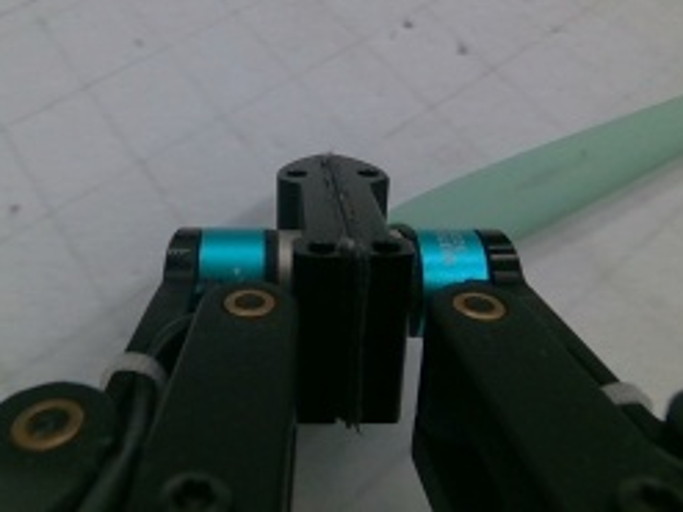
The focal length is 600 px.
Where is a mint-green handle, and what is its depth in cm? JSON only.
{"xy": [518, 195], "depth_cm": 11.7}
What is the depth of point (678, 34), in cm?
14.8
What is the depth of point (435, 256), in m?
0.08
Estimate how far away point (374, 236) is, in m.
0.07
